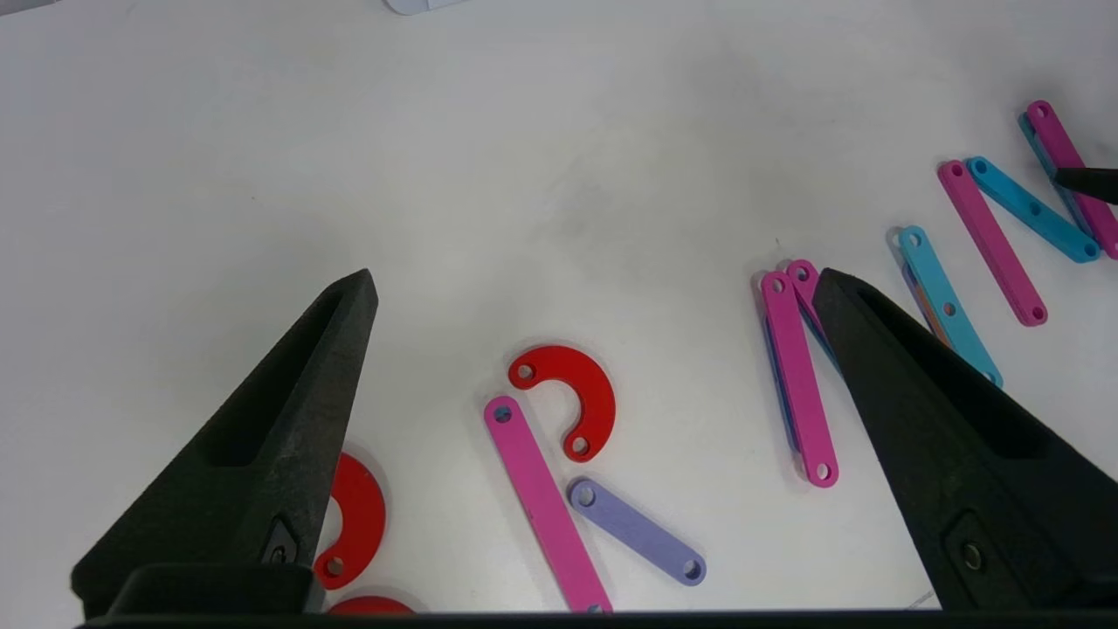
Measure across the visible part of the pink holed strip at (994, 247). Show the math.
Real size ≈ 12.6 cm
Opposite edges: (946, 162), (1038, 324)
Size in pixels = √((1038 − 946)² + (324 − 162)²) = 186 px
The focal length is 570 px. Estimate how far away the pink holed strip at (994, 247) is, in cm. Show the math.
Distance = focal length × real size / size in pixels = 570 × 12.6 / 186 = 38.6 cm
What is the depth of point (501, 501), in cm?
30.0
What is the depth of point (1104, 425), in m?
0.378
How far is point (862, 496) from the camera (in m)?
0.338
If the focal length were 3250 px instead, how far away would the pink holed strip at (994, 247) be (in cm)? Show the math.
Distance = focal length × real size / size in pixels = 3250 × 12.6 / 186 = 220.2 cm
